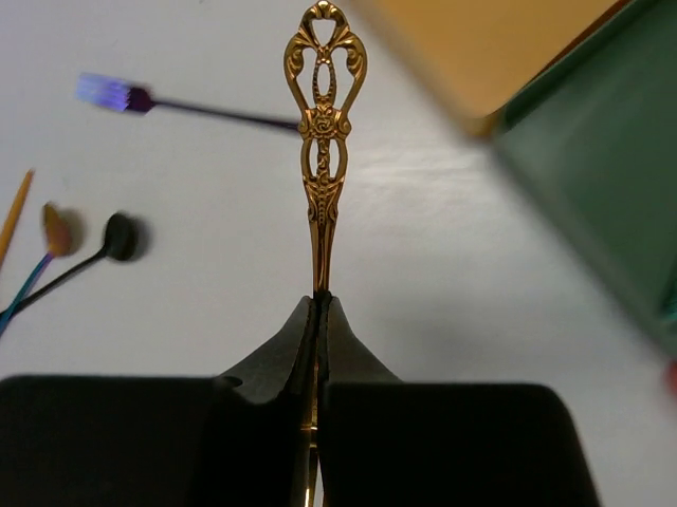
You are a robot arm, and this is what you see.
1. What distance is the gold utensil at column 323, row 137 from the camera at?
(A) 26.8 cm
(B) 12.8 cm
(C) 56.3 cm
(B) 12.8 cm
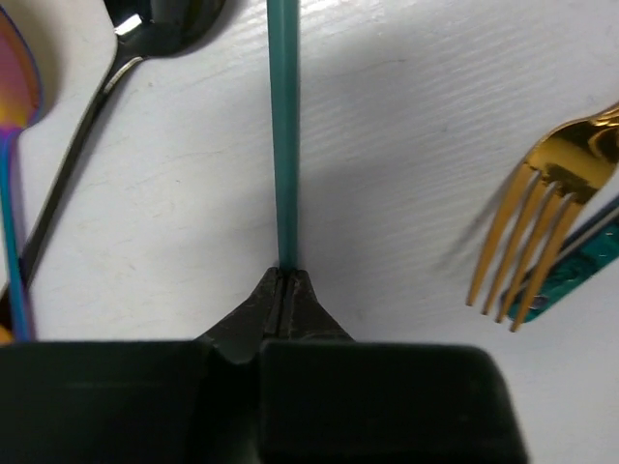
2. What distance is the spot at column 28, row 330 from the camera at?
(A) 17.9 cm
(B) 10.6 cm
(A) 17.9 cm
